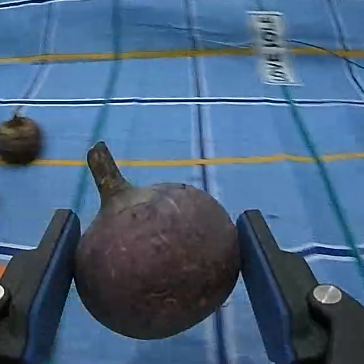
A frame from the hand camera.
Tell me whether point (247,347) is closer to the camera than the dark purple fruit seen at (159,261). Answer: no
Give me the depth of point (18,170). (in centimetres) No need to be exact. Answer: around 25 centimetres
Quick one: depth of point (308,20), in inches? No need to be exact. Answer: around 14 inches
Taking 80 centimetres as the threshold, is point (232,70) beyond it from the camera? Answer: no
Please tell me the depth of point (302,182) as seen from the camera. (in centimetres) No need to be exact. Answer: around 23 centimetres
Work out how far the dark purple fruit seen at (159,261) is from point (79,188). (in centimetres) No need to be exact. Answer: around 15 centimetres
